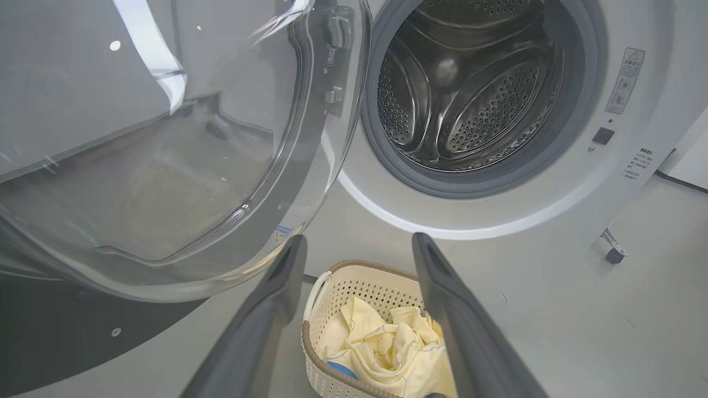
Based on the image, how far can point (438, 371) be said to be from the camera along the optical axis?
14.89 inches

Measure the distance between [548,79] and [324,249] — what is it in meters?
0.44

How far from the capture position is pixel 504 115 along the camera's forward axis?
1.296 feet

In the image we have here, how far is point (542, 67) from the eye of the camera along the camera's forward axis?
34.3 centimetres

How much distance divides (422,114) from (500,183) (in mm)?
159

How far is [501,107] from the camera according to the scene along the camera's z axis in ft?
1.28

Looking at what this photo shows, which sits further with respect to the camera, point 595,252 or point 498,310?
point 595,252

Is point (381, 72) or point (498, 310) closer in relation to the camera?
point (381, 72)

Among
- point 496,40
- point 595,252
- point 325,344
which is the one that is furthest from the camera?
point 595,252

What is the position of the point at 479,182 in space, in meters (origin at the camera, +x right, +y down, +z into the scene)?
(0.195, -0.016, 0.422)

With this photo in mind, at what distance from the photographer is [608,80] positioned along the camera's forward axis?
321mm

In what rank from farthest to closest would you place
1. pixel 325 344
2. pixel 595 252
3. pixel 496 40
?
pixel 595 252 > pixel 325 344 > pixel 496 40

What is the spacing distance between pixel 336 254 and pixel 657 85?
0.52 m

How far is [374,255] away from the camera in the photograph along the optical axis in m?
0.52

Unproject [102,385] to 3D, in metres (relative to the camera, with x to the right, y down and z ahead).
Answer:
(-0.368, 0.283, 0.376)

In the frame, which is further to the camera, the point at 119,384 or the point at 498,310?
the point at 498,310

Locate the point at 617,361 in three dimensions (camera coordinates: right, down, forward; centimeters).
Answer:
(59.8, 38.3, 58.4)

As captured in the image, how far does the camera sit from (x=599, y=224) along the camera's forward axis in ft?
1.33

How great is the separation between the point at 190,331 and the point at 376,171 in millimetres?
422

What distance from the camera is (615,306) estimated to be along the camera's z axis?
73.1cm

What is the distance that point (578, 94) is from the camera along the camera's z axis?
33.1cm

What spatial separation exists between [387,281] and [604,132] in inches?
15.63

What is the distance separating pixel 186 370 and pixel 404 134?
50.3cm
